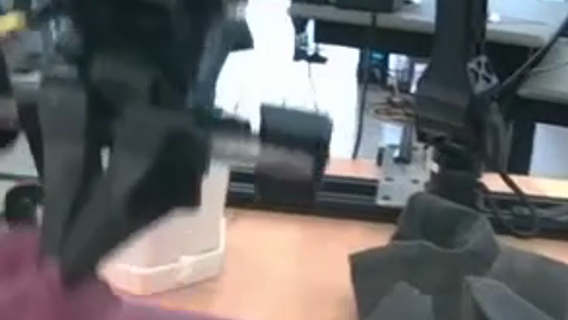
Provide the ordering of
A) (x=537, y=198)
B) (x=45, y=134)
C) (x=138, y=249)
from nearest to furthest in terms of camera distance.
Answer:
(x=45, y=134) < (x=138, y=249) < (x=537, y=198)

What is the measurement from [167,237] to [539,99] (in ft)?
2.259

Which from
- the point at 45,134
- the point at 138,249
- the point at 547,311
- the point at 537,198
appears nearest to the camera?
the point at 45,134

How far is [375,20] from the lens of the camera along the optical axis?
108.3 centimetres

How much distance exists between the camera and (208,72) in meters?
0.289

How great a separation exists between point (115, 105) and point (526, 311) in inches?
8.92

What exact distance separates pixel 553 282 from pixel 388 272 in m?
0.137

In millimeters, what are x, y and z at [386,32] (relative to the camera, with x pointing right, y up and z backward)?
(180, 221, -1080)

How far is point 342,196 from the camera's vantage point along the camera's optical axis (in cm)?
68.9

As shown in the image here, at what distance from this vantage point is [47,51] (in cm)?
27.9

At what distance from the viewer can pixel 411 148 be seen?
790 millimetres

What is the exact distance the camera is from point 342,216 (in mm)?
675

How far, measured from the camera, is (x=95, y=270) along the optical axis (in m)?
0.262

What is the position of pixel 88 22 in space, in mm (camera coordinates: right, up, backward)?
(-77, 55, -269)

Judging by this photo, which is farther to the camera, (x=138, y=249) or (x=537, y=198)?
(x=537, y=198)

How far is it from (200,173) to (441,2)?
381 mm

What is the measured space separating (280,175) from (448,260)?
0.854ft

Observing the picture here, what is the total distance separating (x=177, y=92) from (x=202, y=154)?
2.8cm

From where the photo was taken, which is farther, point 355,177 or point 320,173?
point 355,177

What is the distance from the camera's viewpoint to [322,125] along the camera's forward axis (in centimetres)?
27.4

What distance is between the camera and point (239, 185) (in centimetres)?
70.7

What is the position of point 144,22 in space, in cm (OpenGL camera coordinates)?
(-5.4, 5.4, -26.3)

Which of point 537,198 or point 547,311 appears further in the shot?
point 537,198
